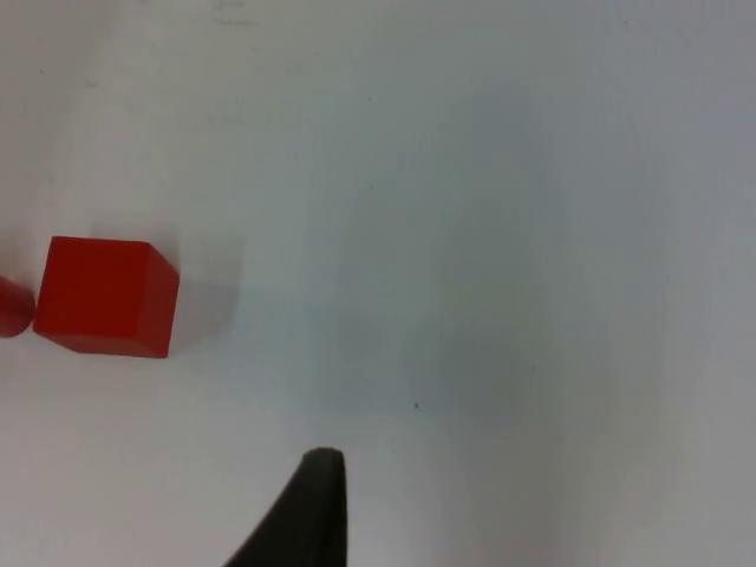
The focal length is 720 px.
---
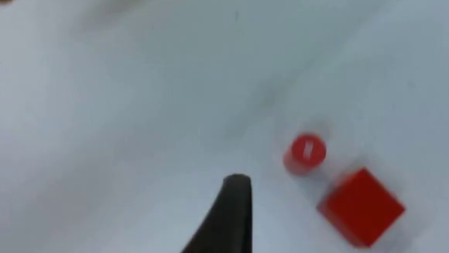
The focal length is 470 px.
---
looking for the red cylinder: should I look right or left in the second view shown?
right
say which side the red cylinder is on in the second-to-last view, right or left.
left
